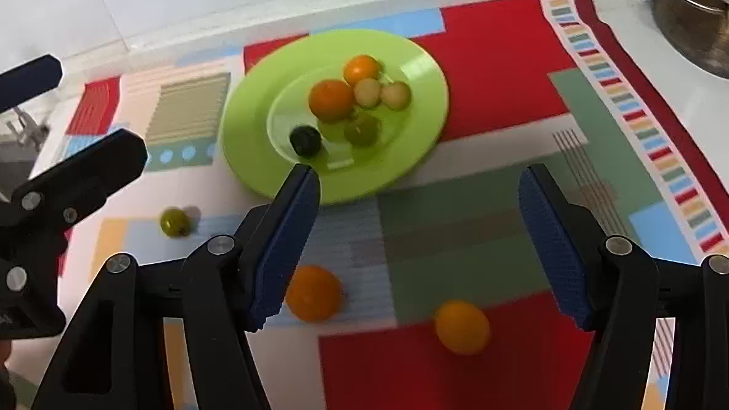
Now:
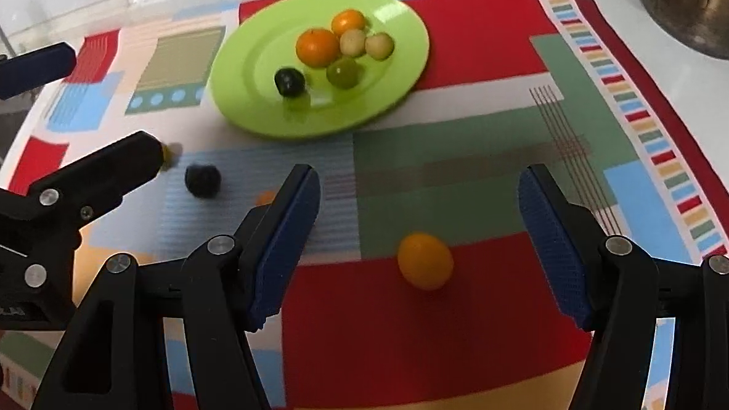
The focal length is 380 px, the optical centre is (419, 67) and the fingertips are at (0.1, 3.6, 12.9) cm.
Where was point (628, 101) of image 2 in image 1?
[651, 138]
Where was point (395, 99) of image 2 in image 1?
[418, 156]
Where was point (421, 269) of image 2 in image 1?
[459, 336]
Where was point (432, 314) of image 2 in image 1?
[470, 377]
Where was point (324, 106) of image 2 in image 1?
[344, 167]
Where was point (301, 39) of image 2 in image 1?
[313, 91]
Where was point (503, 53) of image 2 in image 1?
[522, 94]
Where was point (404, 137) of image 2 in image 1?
[429, 194]
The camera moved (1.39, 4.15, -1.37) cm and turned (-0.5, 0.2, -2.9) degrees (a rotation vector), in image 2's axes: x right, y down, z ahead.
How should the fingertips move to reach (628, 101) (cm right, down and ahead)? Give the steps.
Same point in image 1: (651, 138)
Lens distortion: too large to triangulate
Estimated depth ≈ 31.3 cm
Right of the camera ≈ 19.4 cm
Down from the camera ≈ 3.2 cm
From the fingertips = (right, down, depth) - fingertips = (19.4, 3.2, 31.3) - (0.1, 3.6, 12.9) = (19.3, -0.4, 18.4) cm
Between the fingers? no
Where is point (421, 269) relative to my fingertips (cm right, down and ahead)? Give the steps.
Same point in image 1: (459, 336)
Lens distortion: too large to triangulate
Estimated depth ≈ 19.2 cm
Right of the camera ≈ 0.1 cm
Down from the camera ≈ 11.4 cm
From the fingertips = (right, down, depth) - fingertips = (0.1, 11.4, 19.2) - (0.1, 3.6, 12.9) = (0.0, 7.8, 6.3) cm
Between the fingers? no
